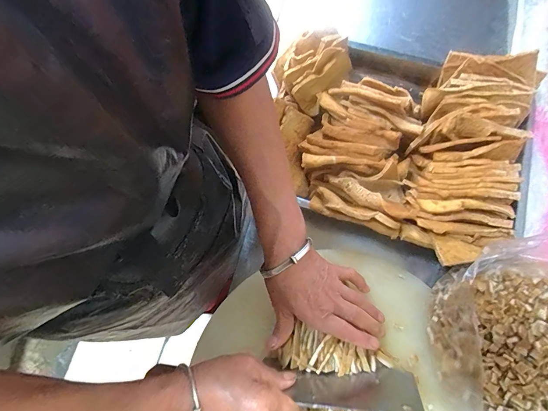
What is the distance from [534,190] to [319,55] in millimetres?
379

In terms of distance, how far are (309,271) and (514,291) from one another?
0.795ft

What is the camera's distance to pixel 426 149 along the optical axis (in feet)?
1.466

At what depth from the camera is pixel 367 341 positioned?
373 mm

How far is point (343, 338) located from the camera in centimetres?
36.8

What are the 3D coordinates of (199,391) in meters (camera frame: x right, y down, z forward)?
(-0.065, 0.166, 0.301)

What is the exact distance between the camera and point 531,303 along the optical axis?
0.344m

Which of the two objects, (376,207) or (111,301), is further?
(376,207)

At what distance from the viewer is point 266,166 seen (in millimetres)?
324

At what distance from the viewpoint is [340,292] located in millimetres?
385

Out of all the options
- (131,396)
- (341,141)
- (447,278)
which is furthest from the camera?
(341,141)

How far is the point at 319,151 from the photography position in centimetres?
47.4

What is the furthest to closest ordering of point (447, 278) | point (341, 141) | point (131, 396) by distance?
point (341, 141) → point (447, 278) → point (131, 396)

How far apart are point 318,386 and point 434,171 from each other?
1.017 ft

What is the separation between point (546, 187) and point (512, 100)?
0.143 m

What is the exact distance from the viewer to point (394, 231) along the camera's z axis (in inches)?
15.77

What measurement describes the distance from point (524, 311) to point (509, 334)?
3.1 centimetres

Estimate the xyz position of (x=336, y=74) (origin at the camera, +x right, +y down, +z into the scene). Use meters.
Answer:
(0.099, -0.204, 0.504)

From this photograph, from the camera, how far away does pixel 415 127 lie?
1.433 feet

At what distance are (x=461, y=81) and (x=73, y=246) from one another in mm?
504

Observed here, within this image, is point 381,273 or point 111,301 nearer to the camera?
point 111,301

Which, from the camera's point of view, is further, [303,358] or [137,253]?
[303,358]

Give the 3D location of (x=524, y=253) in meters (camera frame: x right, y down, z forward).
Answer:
(0.289, 0.055, 0.352)
